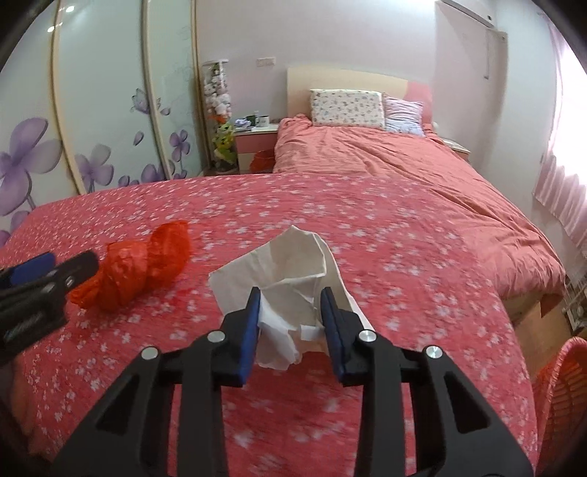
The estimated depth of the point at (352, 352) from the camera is 6.9 cm.
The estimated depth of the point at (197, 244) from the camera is 23.7 cm.
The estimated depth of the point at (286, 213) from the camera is 27.7 cm.
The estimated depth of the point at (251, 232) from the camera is 25.1 cm.
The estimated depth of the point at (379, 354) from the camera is 6.3 cm.
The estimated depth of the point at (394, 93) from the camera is 166.8 cm.
